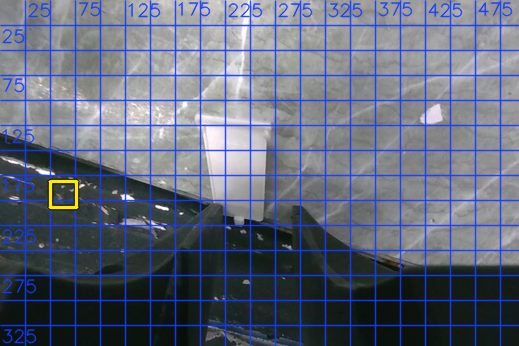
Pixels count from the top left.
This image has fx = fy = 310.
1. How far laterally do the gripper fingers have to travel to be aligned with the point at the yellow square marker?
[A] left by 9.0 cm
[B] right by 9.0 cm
[A] left by 9.0 cm
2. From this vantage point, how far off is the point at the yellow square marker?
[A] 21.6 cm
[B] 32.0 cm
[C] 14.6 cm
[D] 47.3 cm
[C] 14.6 cm
